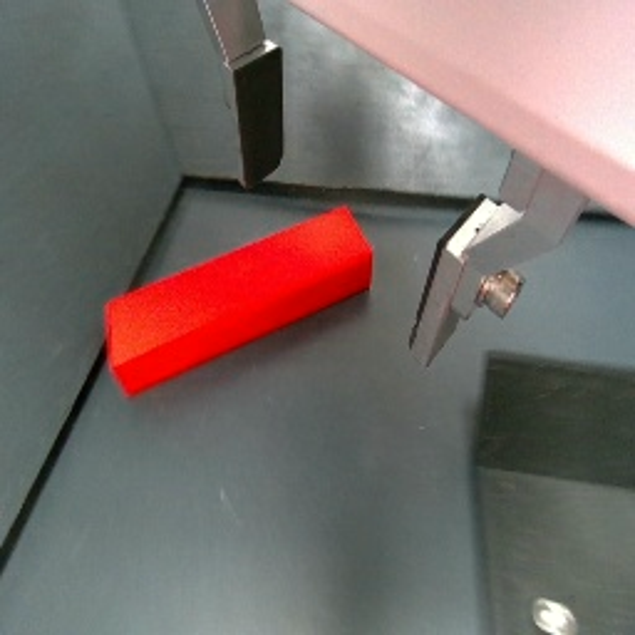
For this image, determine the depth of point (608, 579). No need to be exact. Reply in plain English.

I'd say 15 cm.

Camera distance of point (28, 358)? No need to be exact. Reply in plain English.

Looks like 19 cm.

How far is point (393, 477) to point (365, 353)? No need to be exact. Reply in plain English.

About 6 cm.

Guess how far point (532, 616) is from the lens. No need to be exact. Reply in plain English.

Around 15 cm.

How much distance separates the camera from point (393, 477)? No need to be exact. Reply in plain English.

Depth: 19 cm.

